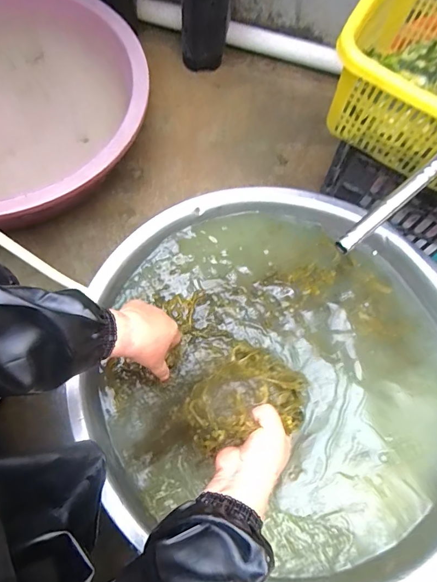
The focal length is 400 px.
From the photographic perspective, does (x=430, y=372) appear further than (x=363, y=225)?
Yes

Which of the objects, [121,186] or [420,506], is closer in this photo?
[420,506]

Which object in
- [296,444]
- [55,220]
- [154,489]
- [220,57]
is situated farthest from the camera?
[220,57]

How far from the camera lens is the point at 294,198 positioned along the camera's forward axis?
77.0cm

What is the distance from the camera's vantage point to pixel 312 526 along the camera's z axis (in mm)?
577

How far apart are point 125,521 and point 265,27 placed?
1.219 meters

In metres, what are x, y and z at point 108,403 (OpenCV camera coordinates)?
(-0.181, 0.186, 0.619)

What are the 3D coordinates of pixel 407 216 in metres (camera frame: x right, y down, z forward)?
(0.338, -0.131, 0.775)

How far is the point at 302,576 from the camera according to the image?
1.761 feet

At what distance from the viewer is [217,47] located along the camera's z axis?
107.1 cm

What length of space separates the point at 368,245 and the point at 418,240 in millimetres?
123

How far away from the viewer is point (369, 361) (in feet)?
2.319

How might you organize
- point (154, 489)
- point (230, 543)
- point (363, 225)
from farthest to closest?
point (154, 489)
point (363, 225)
point (230, 543)

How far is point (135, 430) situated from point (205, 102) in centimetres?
85.9

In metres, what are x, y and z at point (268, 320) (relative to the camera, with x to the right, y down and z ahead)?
(0.082, 0.054, 0.696)

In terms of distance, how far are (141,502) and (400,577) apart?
0.363 meters

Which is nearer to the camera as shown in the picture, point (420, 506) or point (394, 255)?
point (420, 506)

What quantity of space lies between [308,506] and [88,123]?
35.33 inches

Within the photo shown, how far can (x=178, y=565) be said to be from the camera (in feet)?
1.002

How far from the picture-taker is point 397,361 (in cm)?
71.2

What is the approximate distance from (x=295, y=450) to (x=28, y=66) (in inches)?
40.10

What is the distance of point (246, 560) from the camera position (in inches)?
12.64

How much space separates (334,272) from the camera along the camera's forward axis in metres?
0.753
